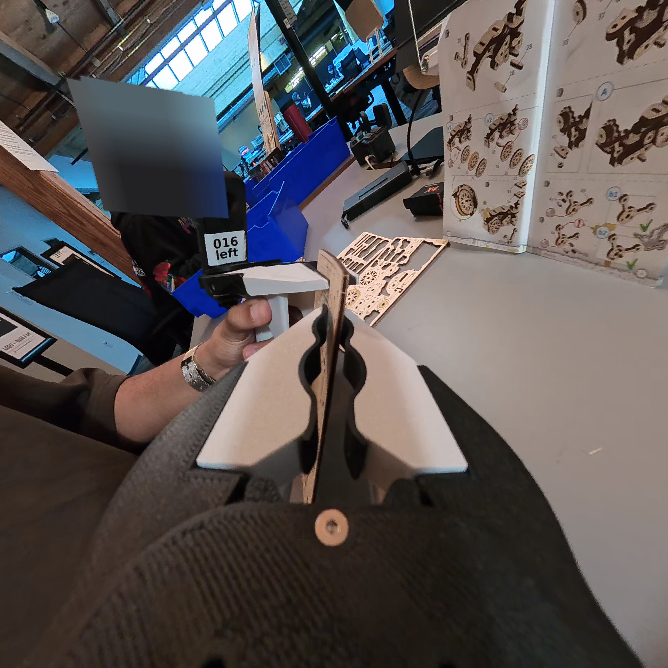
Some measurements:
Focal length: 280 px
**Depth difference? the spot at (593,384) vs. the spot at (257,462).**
about 3.4 in

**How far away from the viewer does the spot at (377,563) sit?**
about 1.8 in

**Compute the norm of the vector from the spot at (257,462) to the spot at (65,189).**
about 85.5 in

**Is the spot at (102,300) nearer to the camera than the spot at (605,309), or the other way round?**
the spot at (605,309)

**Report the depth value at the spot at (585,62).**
about 6.0 in

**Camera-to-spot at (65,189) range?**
about 59.1 in

